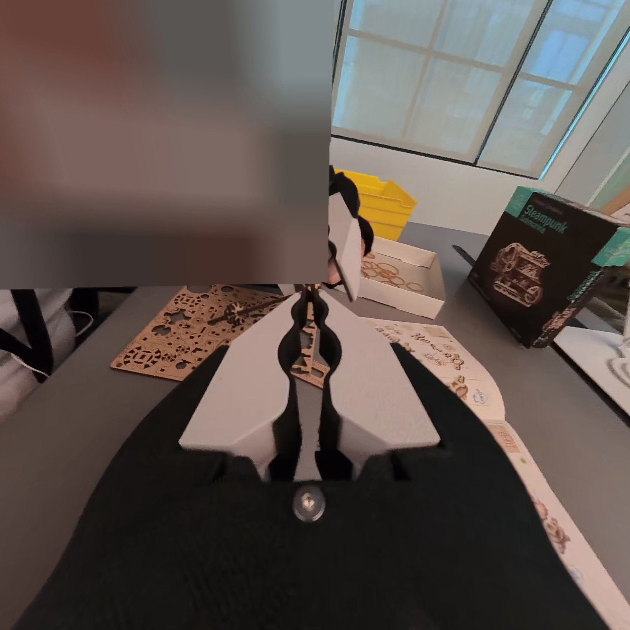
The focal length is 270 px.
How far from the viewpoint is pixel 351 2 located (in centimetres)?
204.6

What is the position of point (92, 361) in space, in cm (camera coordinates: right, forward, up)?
(-20.5, 24.6, -4.3)

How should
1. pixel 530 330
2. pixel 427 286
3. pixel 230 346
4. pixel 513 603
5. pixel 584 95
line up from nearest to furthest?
1. pixel 513 603
2. pixel 230 346
3. pixel 530 330
4. pixel 427 286
5. pixel 584 95

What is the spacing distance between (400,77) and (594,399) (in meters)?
2.936

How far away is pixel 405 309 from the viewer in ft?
1.314

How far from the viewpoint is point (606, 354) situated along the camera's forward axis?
0.394 metres

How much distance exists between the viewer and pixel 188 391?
77 millimetres

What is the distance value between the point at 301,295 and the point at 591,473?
12.47 inches

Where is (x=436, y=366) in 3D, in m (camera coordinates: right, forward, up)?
(0.133, 0.296, -0.056)

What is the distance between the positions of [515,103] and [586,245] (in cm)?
313.1

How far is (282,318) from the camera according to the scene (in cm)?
11.0

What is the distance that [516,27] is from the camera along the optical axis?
2.128 m

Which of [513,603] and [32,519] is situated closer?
[513,603]

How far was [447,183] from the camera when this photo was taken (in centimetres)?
271.6

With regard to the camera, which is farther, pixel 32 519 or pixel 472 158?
pixel 472 158

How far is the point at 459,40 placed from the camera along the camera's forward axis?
2.171 m

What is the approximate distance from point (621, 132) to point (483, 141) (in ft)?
3.307

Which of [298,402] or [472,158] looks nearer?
[298,402]

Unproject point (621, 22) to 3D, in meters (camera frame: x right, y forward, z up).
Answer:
(2.376, 2.106, 2.266)

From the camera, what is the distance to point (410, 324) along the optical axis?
37.3 cm

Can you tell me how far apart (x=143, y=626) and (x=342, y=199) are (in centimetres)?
22.4

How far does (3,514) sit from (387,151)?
3.046 metres

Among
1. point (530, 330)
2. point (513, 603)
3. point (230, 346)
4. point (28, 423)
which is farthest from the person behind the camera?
point (530, 330)
